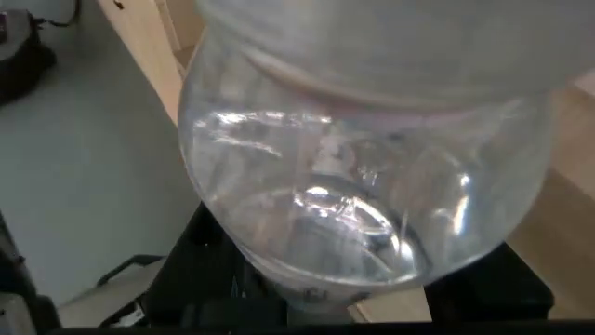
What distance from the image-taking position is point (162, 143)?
4.414 ft

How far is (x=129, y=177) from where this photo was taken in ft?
4.14

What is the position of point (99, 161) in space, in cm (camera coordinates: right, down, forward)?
(-84.9, -2.0, 129.6)

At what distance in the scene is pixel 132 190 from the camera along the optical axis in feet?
4.05

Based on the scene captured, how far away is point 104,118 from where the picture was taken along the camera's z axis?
1.41 m

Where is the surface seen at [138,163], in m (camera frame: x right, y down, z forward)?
(-0.678, -0.012, 1.295)

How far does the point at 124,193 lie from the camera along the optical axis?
4.027 feet

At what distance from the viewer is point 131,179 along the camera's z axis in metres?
1.26

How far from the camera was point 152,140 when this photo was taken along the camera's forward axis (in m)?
1.35

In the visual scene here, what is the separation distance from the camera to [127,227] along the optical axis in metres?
1.16

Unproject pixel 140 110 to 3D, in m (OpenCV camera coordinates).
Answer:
(-0.742, -0.266, 1.435)

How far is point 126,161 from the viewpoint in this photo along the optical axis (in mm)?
1299
